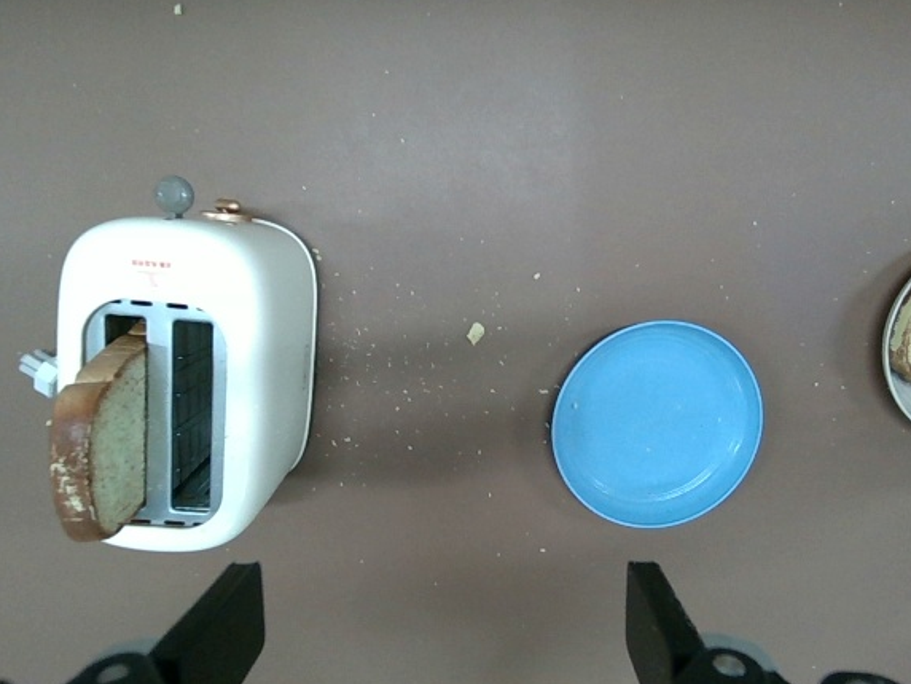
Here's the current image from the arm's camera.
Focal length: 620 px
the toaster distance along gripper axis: 25.0 cm
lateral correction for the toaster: Left 19.2 cm
